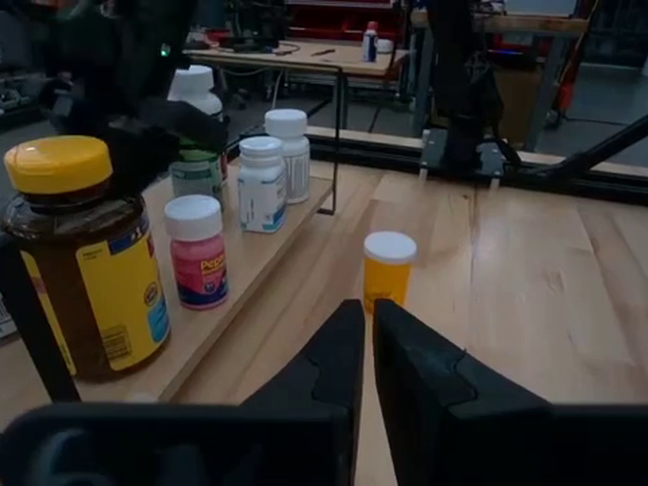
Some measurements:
If I'm looking through this camera, how far away is the point at (475, 177), in m? Digits only.

0.662

If I'm looking through this camera, how far away is the point at (199, 122), in m? Digits only.

0.290

If I'm looking through this camera, how far away is the point at (633, 348), in m? Digits only.

0.367

If I'm looking through this camera, how far away is the point at (417, 425), in m? Digits only.

0.071

If I'm looking through this camera, how far away is the point at (154, 336), in m? Digits only.

0.278

